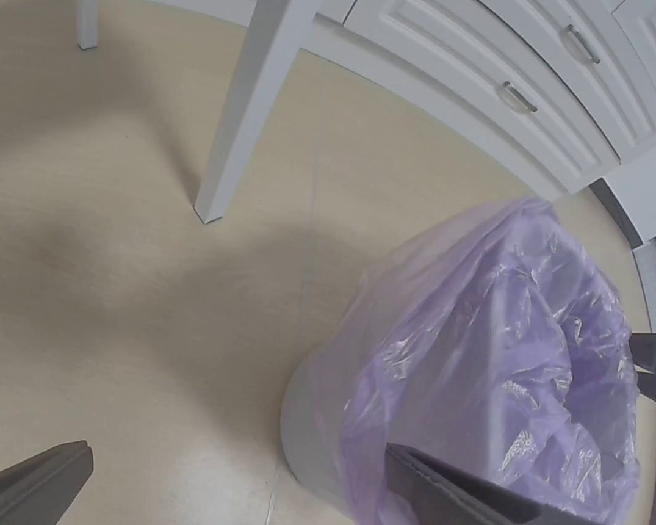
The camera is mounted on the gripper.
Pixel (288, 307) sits 13.5 in from the camera.
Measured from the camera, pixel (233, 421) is 10.5 in away.
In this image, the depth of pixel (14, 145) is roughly 9.5 in.
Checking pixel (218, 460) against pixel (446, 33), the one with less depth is pixel (218, 460).
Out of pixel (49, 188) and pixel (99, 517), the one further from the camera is pixel (49, 188).
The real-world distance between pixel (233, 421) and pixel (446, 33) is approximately 28.6 in.
